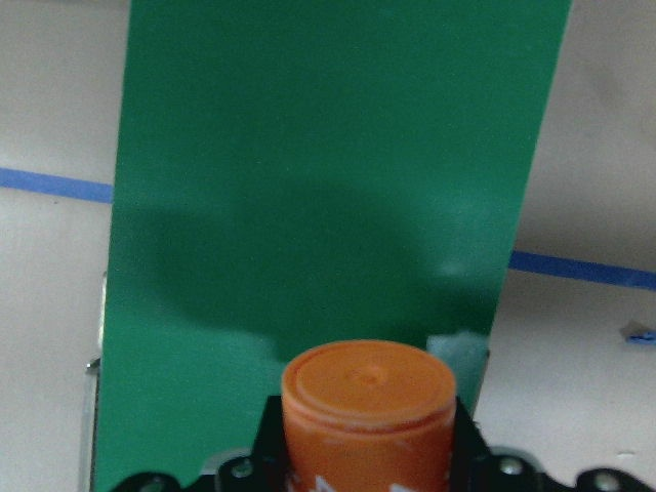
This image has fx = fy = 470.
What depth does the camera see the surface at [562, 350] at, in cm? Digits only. 26.0
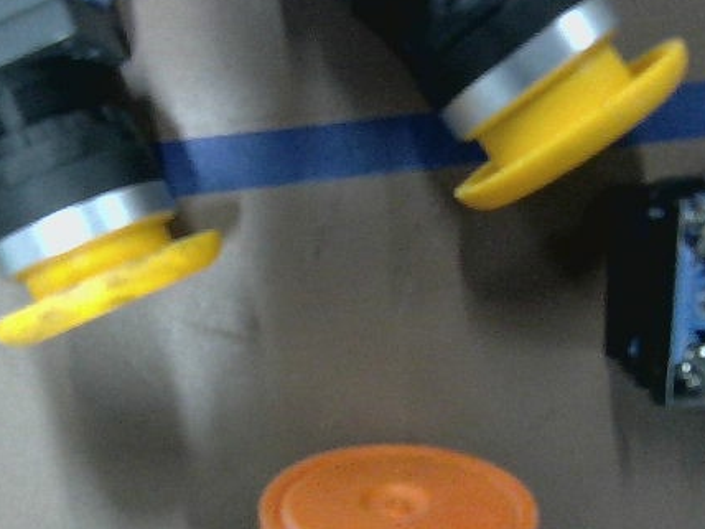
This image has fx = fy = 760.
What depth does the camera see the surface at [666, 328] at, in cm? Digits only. 11.7
